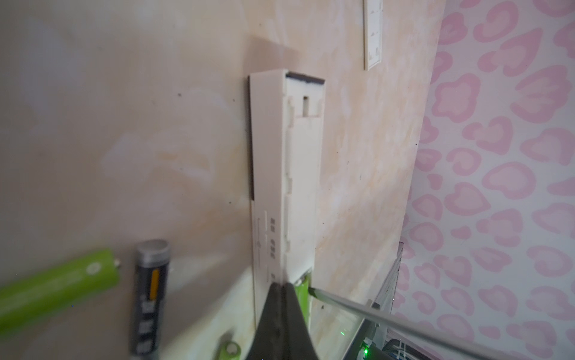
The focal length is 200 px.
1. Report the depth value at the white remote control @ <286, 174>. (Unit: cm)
8.3 centimeters
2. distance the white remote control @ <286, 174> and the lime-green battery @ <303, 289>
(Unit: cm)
6.4 centimeters
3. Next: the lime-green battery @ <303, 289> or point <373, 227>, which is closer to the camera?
the lime-green battery @ <303, 289>
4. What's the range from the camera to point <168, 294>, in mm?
77 millimeters
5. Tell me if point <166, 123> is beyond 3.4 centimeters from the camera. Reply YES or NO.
YES
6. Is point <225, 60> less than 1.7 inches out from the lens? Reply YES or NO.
NO
